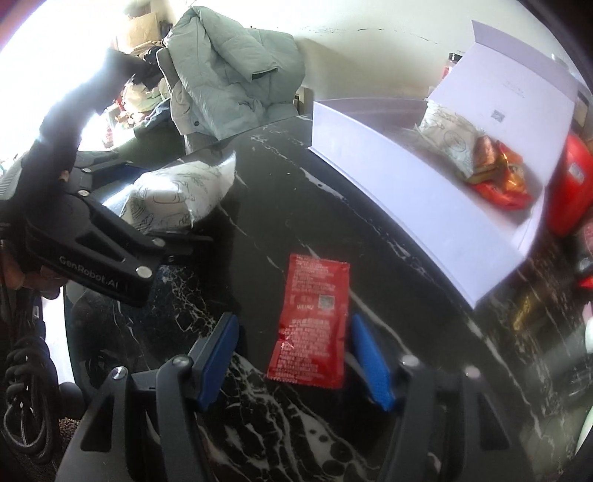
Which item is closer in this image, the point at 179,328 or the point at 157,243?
the point at 157,243

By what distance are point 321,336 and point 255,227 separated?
3.73 inches

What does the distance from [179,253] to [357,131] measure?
0.522 feet

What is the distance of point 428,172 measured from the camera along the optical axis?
12.2 centimetres

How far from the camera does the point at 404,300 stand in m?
0.13

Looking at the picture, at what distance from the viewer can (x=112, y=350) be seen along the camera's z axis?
0.11 meters

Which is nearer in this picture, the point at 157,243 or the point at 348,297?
the point at 157,243

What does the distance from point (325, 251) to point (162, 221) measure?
109 millimetres

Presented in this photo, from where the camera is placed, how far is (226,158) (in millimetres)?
232

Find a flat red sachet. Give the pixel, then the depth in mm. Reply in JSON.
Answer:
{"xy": [315, 316], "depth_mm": 123}

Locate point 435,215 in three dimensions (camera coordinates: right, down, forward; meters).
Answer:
(0.096, -0.028, 0.132)

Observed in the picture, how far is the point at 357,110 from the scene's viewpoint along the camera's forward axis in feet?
0.71

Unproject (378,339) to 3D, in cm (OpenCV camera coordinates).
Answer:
(3.7, 3.6, 9.1)

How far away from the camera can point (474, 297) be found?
121mm

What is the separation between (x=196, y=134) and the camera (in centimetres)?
62.4

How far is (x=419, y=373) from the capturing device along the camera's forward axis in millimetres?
65

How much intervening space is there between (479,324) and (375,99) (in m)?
0.26

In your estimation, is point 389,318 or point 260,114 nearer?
point 389,318
